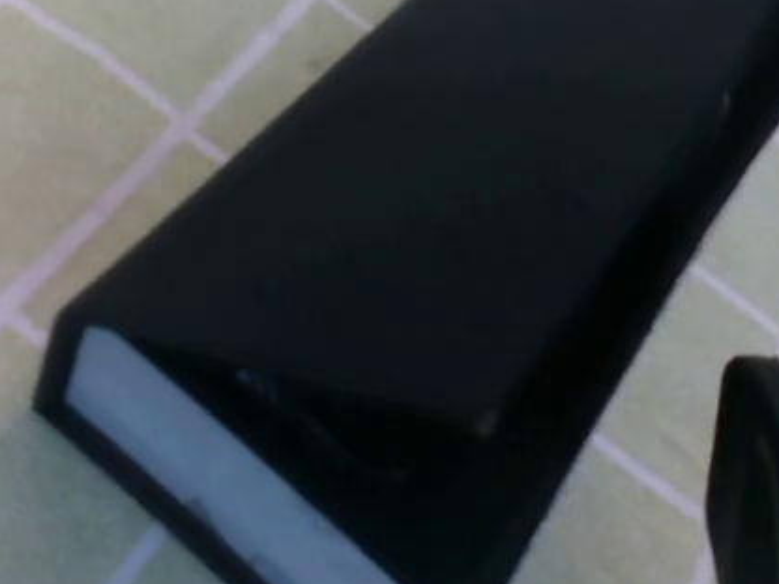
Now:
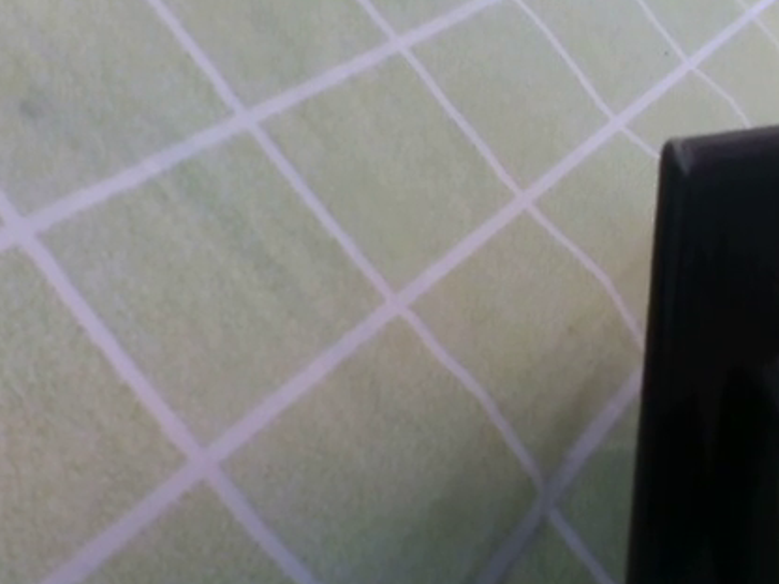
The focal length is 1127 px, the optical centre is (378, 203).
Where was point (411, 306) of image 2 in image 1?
out of view
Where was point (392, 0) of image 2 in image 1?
out of view
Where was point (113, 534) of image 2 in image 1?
out of view
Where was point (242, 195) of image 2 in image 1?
out of view
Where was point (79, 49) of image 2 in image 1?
out of view
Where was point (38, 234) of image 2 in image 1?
out of view
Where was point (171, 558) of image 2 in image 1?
out of view
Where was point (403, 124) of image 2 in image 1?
out of view
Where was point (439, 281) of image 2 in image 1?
out of view
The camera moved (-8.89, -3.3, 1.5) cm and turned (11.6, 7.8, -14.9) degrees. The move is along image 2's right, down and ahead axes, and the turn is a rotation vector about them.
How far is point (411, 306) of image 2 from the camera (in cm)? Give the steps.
In image 1: out of view, so can't triangulate
Estimated depth ~ 18.4 cm
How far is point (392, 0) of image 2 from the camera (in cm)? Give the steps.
In image 1: out of view, so can't triangulate
Estimated depth ~ 22.6 cm
